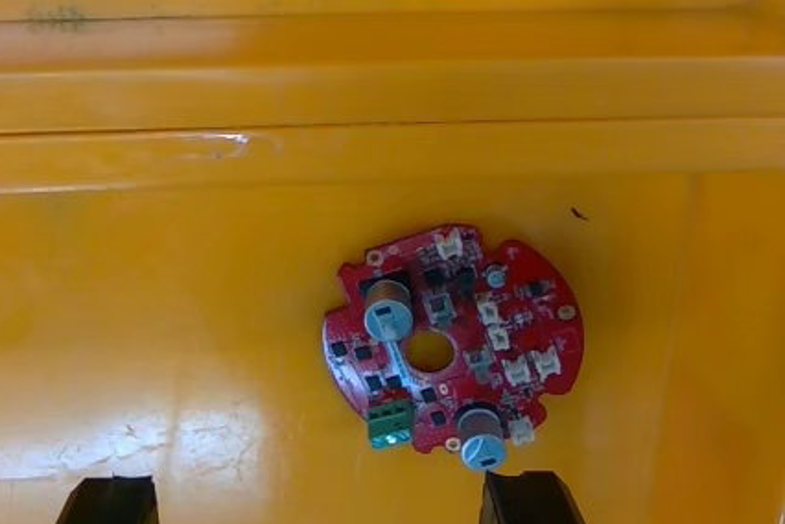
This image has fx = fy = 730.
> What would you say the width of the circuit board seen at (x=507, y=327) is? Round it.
About 9 cm.
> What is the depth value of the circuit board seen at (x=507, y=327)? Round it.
About 25 cm.
